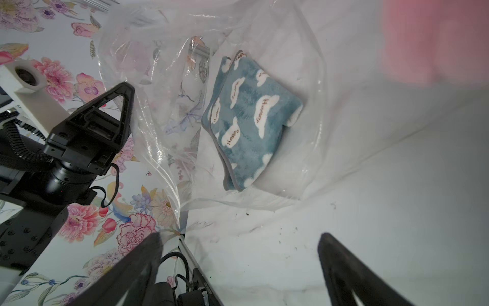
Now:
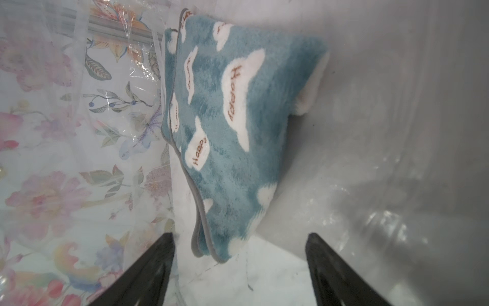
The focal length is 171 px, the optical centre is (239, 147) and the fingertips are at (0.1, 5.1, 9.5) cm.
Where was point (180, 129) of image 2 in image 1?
[218, 122]
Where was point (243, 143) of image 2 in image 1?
[261, 134]
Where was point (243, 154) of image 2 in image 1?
[259, 140]
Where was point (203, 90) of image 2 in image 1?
[243, 103]
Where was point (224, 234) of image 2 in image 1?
[243, 177]
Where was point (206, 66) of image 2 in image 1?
[249, 92]
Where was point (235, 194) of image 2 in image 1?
[251, 159]
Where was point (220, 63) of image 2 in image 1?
[258, 94]
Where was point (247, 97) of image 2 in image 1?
[268, 114]
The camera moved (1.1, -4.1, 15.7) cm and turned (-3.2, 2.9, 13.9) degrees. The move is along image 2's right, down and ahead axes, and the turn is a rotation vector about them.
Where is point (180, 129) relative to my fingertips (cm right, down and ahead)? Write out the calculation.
In image 1: (218, 122)
Lens distortion: small, but non-square pixels can throw off triangulation
Depth by eye ≈ 30.2 cm
Right of the camera ≈ -10.4 cm
Down from the camera ≈ -2.9 cm
From the fingertips = (right, down, depth) − fingertips = (-10.4, -2.9, 30.2) − (0.1, 5.1, 9.5) = (-10.5, -8.0, 20.7) cm
Would the fingertips close on that exact spot? no
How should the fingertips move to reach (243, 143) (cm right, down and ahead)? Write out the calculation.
In image 1: (261, 134)
Lens distortion: small, but non-square pixels can throw off triangulation
Depth by eye ≈ 13.1 cm
Right of the camera = (x − centre x) × depth / focal length = (243 − 239) × 13.1 / 171 = 0.3 cm
Down from the camera = (y − centre y) × depth / focal length = (143 − 147) × 13.1 / 171 = -0.3 cm
From the fingertips = (right, down, depth) − fingertips = (0.3, -0.3, 13.1) − (0.1, 5.1, 9.5) = (0.2, -5.4, 3.6) cm
Would the fingertips close on that exact spot? no
